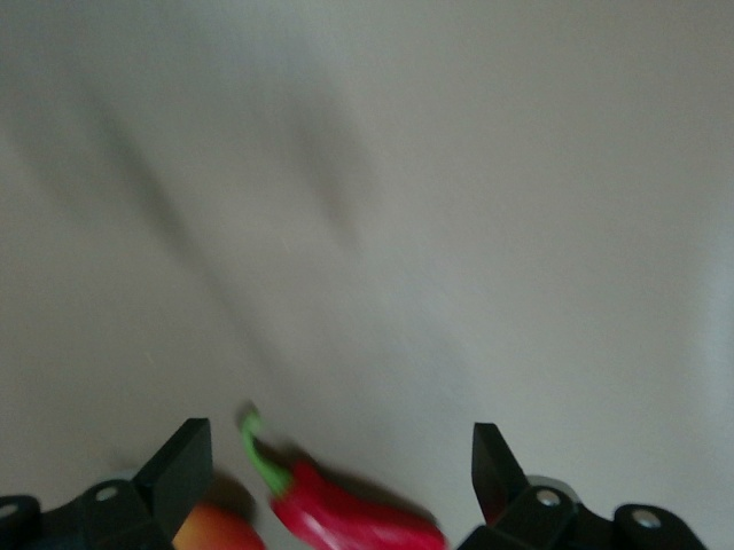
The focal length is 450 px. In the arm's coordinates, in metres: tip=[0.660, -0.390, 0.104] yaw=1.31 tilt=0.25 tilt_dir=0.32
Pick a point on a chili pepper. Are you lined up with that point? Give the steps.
Chili pepper: pixel (329, 518)
Spot straight below the gripper: (327, 331)
Gap right in the picture ≈ -0.006 m
Gap up in the picture ≈ -0.114 m
Picture right, in the arm's axes = (cos(yaw), sin(yaw)) = (cos(1.31), sin(1.31)) = (0.258, 0.966)
Picture up, in the arm's axes = (-sin(yaw), cos(yaw)) = (-0.966, 0.258)
Move = gap right * picture right + gap up * picture up = -0.006 * (0.258, 0.966) + (-0.114) * (-0.966, 0.258) = (0.109, -0.035) m
Goal = tip + move = (0.660, -0.390) + (0.109, -0.035) = (0.769, -0.425) m
Length of the move = sqrt(0.109^2 + (-0.035)^2) = 0.114 m
Lined up (within 0.02 m)? 0.114 >= 0.02, so no
